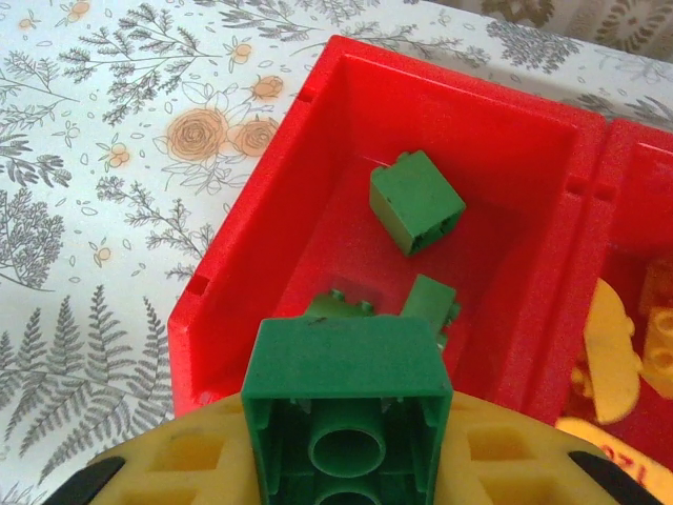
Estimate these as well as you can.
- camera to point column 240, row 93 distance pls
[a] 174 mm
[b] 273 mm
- b
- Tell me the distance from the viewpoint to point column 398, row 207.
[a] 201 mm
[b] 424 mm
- a
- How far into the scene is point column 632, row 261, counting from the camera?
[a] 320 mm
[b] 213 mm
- b
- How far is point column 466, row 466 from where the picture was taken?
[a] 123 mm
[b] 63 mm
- b
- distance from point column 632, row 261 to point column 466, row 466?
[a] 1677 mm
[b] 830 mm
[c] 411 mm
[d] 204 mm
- d
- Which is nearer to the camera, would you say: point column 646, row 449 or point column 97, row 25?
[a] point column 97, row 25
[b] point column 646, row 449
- b
